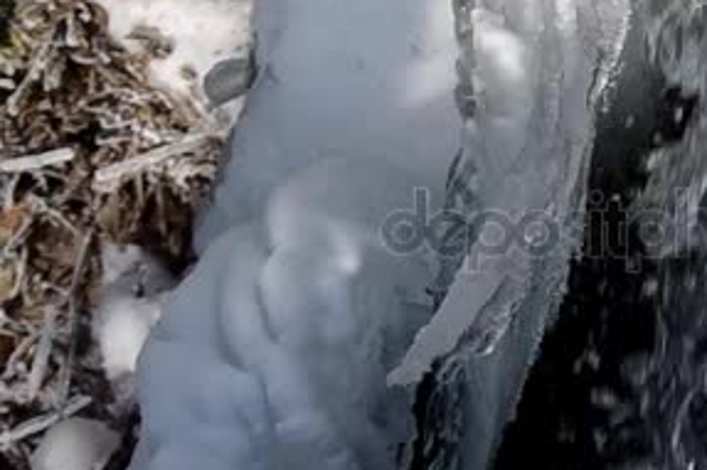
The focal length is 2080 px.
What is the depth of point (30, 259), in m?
2.316
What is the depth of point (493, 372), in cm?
178.7
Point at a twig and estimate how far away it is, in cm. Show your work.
Position in the image: (146, 161)
Opposite edges: (94, 183), (210, 136)
Apparent size = √((210 - 94)² + (183 - 136)²) = 125 px
Actual size ≈ 14.0 cm
Depth = focal length × actual size / apparent size = 2080 × 14.0 / 125 = 233.0 cm
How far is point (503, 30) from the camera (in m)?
1.597
